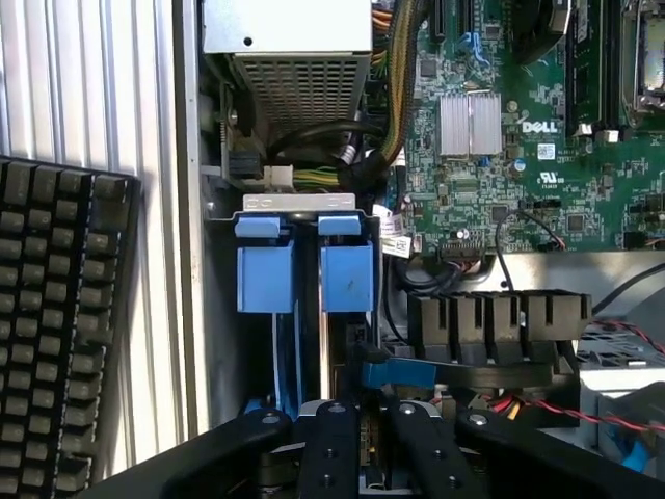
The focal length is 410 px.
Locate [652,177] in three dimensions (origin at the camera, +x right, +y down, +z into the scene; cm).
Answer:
(24.2, -5.8, 30.6)

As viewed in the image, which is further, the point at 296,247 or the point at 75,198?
the point at 75,198

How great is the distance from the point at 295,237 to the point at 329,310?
0.035m

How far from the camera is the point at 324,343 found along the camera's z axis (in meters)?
0.172

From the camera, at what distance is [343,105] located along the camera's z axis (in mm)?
212

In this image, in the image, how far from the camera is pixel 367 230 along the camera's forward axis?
0.170 m

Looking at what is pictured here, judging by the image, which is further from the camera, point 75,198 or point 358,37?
point 75,198

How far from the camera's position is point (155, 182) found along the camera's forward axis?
31.9 cm

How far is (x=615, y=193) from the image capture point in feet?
1.003

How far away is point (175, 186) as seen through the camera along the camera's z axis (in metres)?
0.321

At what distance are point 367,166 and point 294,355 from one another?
0.110 metres

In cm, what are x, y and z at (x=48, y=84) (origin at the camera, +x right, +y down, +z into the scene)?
(-22.0, -13.1, 31.3)

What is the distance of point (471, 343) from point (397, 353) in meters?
0.043

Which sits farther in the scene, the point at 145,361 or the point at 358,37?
the point at 145,361

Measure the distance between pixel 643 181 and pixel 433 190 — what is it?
0.161m

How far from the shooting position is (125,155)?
318 mm

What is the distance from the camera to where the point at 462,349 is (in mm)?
230

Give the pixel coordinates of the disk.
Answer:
(373, 457)
